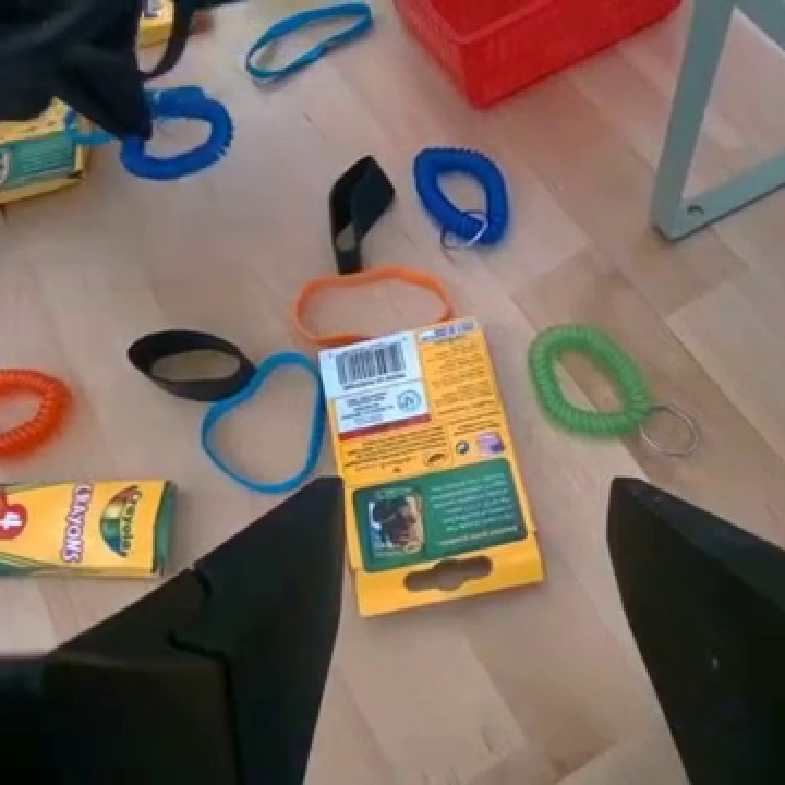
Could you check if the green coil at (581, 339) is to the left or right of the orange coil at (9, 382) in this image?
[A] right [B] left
A
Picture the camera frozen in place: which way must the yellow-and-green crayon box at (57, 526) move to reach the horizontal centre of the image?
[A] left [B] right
B
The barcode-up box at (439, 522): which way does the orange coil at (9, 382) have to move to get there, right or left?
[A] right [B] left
A
